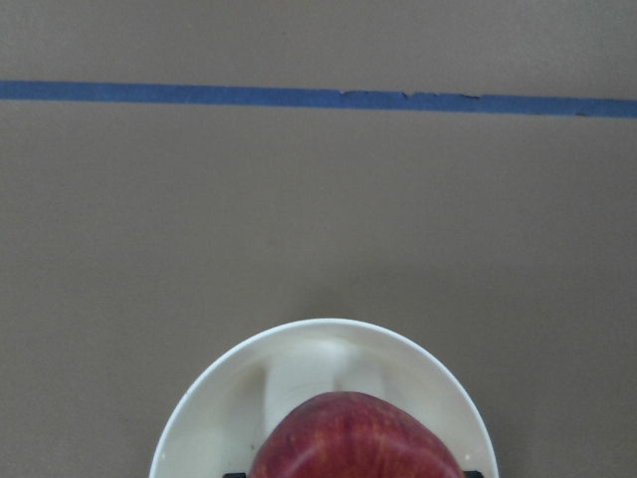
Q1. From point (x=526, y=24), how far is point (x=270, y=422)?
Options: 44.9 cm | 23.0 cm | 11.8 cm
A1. 23.0 cm

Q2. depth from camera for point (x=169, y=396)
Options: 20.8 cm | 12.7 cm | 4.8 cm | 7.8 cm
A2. 20.8 cm

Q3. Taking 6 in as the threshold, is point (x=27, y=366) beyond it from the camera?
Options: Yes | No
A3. Yes

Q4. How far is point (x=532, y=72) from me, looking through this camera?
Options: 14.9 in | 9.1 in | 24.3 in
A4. 9.1 in

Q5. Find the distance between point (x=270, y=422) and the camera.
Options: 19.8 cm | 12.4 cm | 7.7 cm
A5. 19.8 cm

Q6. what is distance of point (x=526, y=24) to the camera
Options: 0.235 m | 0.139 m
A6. 0.235 m

